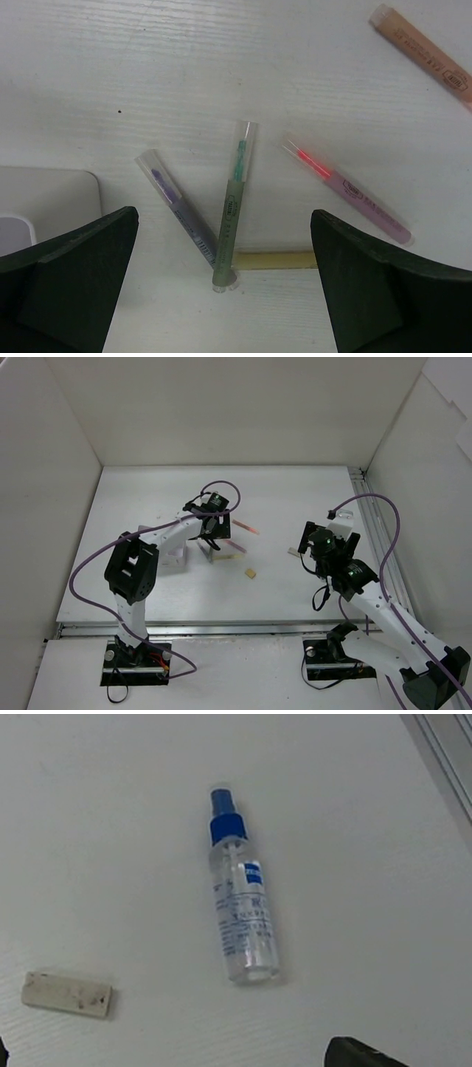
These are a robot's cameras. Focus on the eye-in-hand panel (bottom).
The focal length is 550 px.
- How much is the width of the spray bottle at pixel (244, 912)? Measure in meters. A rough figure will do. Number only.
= 0.03
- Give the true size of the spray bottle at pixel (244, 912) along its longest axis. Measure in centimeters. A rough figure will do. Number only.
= 13
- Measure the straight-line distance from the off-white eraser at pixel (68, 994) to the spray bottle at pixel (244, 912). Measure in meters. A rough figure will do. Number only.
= 0.12
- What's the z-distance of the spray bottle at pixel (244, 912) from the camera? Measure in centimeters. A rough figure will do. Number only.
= 33
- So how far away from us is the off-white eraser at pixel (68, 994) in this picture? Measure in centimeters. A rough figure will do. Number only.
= 33
